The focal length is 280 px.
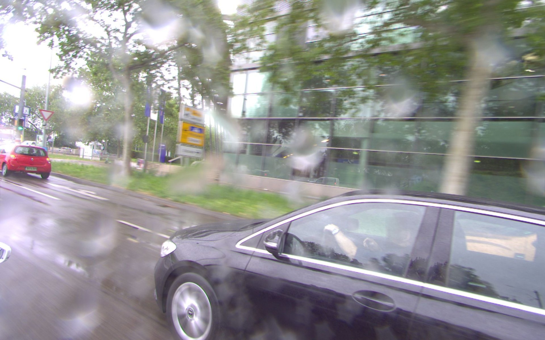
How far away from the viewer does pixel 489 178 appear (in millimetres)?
14464

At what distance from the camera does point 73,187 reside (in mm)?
11941

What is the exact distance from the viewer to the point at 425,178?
52.4 feet

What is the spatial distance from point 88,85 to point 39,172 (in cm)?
3750

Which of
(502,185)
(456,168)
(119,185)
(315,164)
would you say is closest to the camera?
(456,168)

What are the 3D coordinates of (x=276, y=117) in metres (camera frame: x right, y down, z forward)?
(0.22, -4.42, 21.39)

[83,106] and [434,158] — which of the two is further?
[83,106]

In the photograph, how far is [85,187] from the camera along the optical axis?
1237cm

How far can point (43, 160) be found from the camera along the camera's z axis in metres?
12.8

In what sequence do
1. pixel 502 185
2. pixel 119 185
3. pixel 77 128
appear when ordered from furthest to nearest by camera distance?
pixel 77 128 > pixel 502 185 > pixel 119 185

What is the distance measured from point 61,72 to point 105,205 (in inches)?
524

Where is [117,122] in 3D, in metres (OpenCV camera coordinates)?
(-22.58, -7.72, 40.56)

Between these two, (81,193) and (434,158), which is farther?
(434,158)

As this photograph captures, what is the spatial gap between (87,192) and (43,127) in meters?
11.9

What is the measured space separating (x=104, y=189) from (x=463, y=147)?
1367 centimetres

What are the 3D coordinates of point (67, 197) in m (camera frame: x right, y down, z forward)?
(-6.78, 0.62, 9.23)

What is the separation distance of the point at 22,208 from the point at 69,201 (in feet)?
5.57

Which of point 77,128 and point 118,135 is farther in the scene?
point 118,135

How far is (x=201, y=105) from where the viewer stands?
17.8 meters

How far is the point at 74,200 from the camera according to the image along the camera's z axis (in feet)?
28.9

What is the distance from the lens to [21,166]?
1209 centimetres

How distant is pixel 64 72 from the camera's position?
56.8 feet

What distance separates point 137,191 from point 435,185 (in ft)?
50.2
